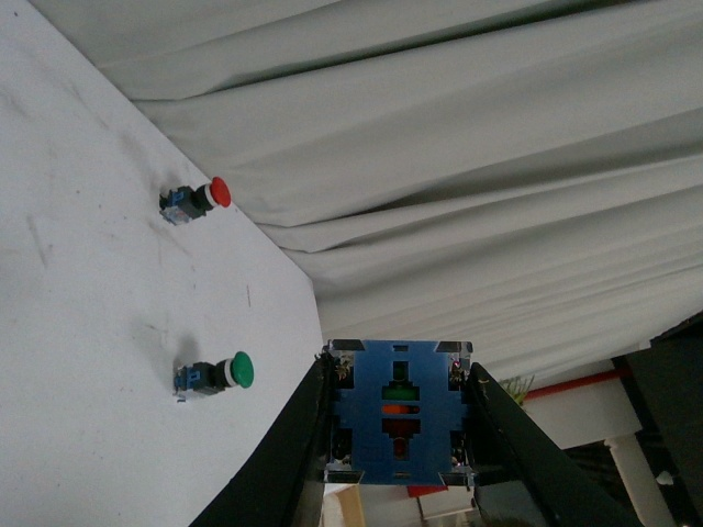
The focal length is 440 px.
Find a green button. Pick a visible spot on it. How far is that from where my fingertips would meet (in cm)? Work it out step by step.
Where the fingertips would meet: at (391, 361), depth ≈ 10.2 cm
Green button: at (240, 368), depth ≈ 43.3 cm
Forward = object depth - fingertip depth = 43.3 - 10.2 = 33.1 cm
Right of the fingertips ≈ -12.0 cm
Down from the fingertips ≈ 7.7 cm
Straight-line distance = √(forward² + right² + down²) = √(33.1² + (-12.0)² + 7.7²) = 36.0 cm
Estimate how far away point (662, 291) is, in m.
1.372
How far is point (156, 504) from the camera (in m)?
0.373
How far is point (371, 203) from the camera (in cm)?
75.6
